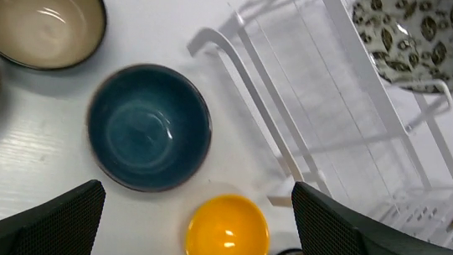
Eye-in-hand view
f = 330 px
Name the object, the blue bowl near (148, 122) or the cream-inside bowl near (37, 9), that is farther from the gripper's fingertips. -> the cream-inside bowl
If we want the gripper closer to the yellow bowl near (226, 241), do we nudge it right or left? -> right
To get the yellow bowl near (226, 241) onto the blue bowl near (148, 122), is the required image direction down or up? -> up
